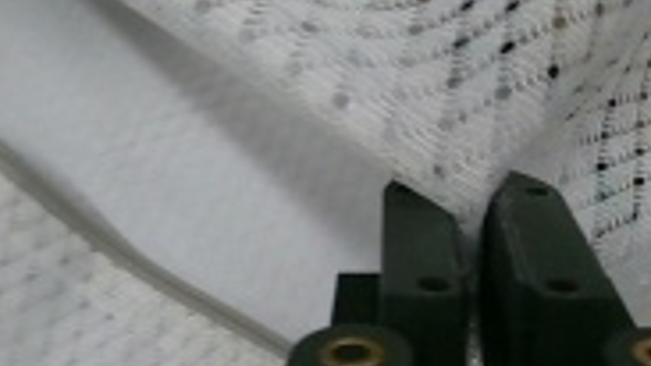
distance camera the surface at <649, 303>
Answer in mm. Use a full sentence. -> From the lens, the surface at <649, 303> is about 164mm away.
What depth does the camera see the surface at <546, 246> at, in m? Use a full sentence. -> The camera is separated from the surface at <546, 246> by 0.088m.
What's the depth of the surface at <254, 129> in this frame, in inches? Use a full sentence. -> The surface at <254, 129> appears at a camera distance of 9.0in.
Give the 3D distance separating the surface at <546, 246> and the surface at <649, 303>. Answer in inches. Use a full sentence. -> distance from the surface at <546, 246> to the surface at <649, 303> is roughly 3.5in
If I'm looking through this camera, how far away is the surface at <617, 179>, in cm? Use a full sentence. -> Along the camera's viewing axis, the surface at <617, 179> is 14.3cm out.
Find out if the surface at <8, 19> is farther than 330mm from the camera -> No
